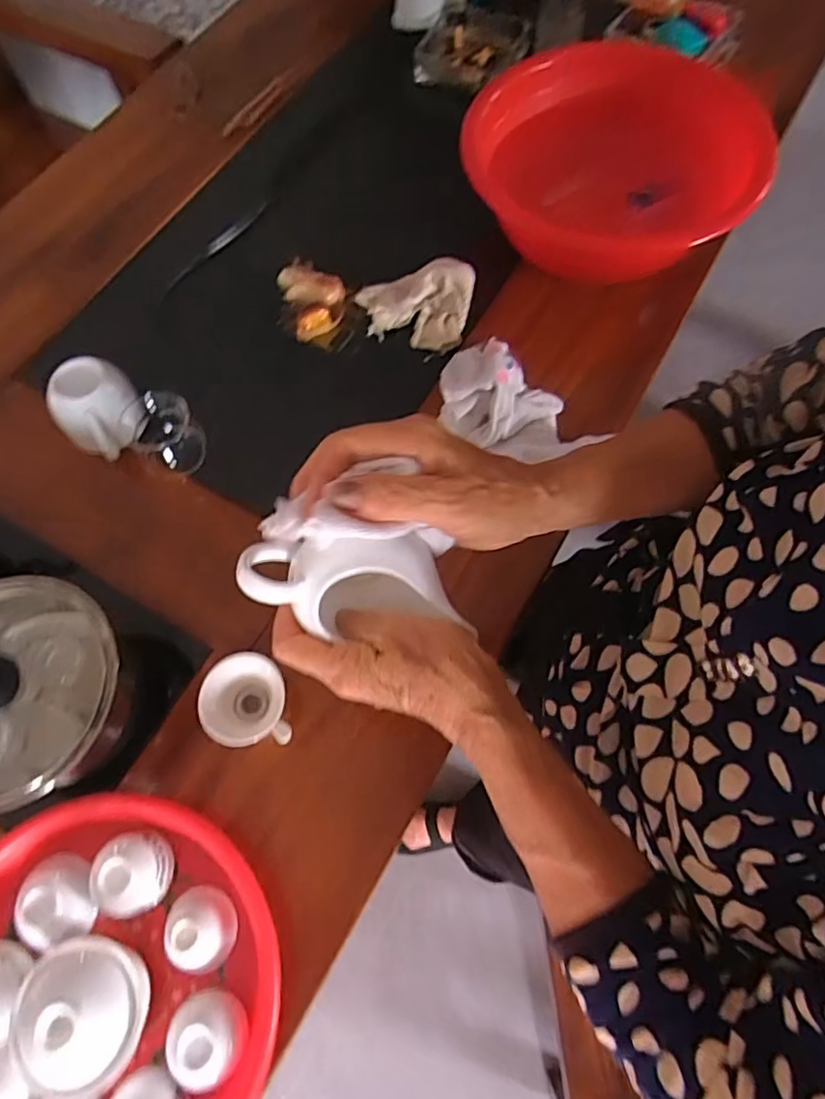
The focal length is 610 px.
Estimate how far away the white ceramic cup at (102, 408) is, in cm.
59.5
